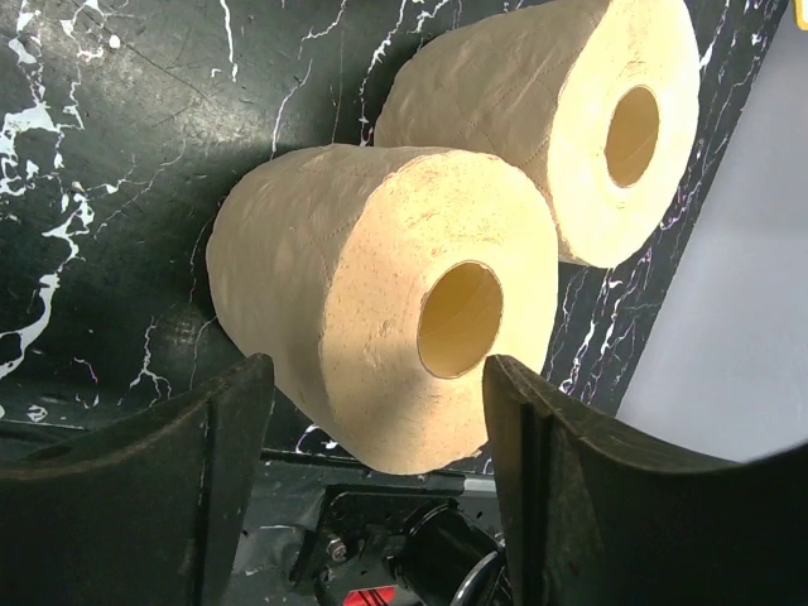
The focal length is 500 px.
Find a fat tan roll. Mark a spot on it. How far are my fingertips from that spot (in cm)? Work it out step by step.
Where the fingertips would meet: at (377, 363), depth ≈ 14.9 cm
Fat tan roll: at (573, 89), depth ≈ 17.3 cm
Ahead = object depth - fingertip depth = 17.3 - 14.9 = 2.4 cm
Right of the fingertips ≈ 6.7 cm
Down from the fingertips ≈ -9.3 cm
Distance = √(ahead² + right² + down²) = √(2.4² + 6.7² + (-9.3)²) = 11.7 cm
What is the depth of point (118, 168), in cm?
18.6
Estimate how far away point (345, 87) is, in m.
0.23
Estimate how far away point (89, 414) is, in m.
0.20
